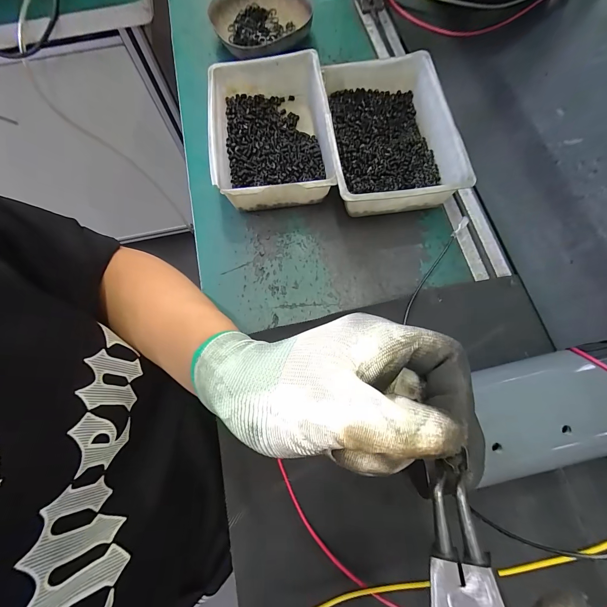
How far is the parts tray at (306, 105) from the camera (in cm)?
37.0
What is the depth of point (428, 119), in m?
0.332
